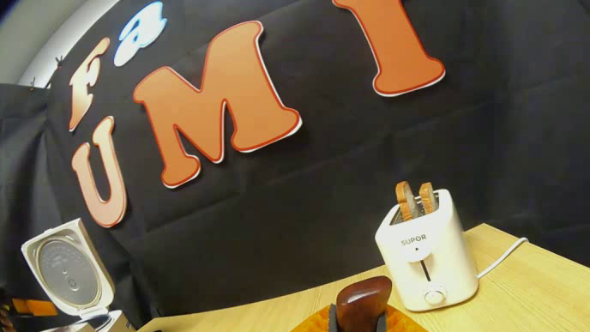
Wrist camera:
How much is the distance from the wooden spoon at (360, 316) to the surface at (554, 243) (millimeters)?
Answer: 664 millimeters
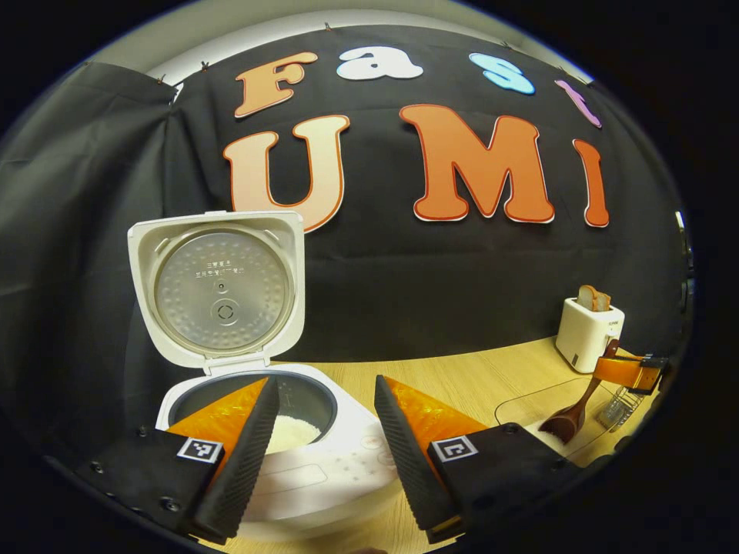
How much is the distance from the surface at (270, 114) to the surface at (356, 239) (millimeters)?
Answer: 459 millimeters
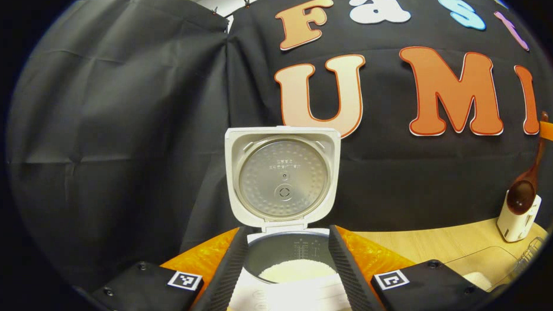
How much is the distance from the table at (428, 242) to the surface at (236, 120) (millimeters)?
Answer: 961 millimeters
